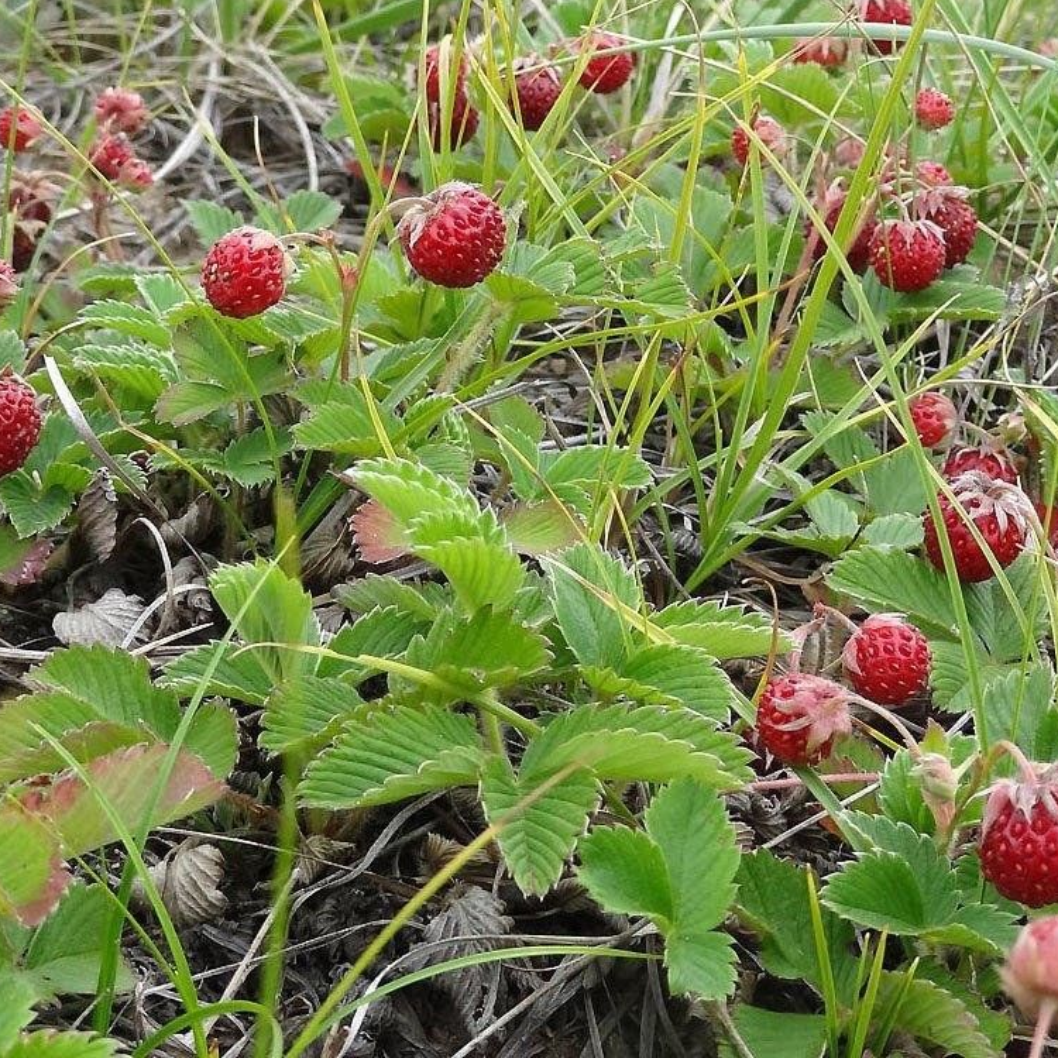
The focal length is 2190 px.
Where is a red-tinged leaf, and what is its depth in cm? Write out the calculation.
Pixel: (123, 796)
Edges: (30, 811), (213, 775)
Apparent size = √((213 − 30)² + (811 − 775)²) = 187 px
True size ≈ 2.0 cm
Depth = focal length × true size ÷ apparent size = 2190 × 2.0 ÷ 187 = 23.4 cm
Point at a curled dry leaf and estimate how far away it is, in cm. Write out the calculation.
Pixel: (99, 619)
Edges: (55, 635), (144, 604)
Apparent size = √((144 − 55)² + (635 − 604)²) = 94 px
True size ≈ 1.3 cm
Depth = focal length × true size ÷ apparent size = 2190 × 1.3 ÷ 94 = 30.3 cm
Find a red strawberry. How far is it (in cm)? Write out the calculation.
Pixel: (1044, 835)
Edges: (1040, 765), (1047, 902)
Apparent size = √((1047 − 1040)² + (902 − 765)²) = 137 px
True size ≈ 1.4 cm
Depth = focal length × true size ÷ apparent size = 2190 × 1.4 ÷ 137 = 22.4 cm
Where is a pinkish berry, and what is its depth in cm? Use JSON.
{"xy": [1057, 969], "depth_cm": 19.9}
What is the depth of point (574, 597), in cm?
26.0
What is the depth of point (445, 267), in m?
0.285
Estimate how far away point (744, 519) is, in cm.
31.6
